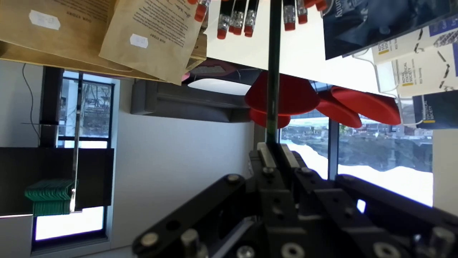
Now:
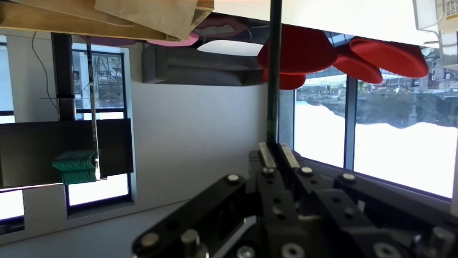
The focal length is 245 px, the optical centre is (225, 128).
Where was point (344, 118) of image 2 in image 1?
[327, 158]
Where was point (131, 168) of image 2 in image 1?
[109, 201]
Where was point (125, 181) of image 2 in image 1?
[101, 215]
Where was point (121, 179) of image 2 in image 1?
[96, 212]
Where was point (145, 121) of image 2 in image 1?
[129, 152]
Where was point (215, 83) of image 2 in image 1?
[203, 118]
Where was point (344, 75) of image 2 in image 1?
[326, 118]
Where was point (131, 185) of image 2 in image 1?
[107, 220]
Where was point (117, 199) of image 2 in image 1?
[89, 234]
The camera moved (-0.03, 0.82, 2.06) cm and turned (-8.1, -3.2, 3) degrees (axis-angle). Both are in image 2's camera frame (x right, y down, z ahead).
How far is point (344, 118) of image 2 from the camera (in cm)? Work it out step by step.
Same point in image 1: (327, 158)
Lens distortion: small
Corrected for the turn = (327, 158) rotated by (8.1, 3.2, -3) degrees = (343, 118)
Shift in x = 343 − 344 = -1 px, too small to triangulate
Estimated depth ≈ 446.7 cm
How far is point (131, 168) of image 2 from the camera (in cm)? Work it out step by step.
Same point in image 1: (109, 201)
Lens distortion: small
Corrected for the turn = (109, 201) rotated by (8.1, 3.2, -3) degrees = (132, 169)
Shift in x = 132 − 131 = 1 px, too small to triangulate
Estimated depth ≈ 311.7 cm
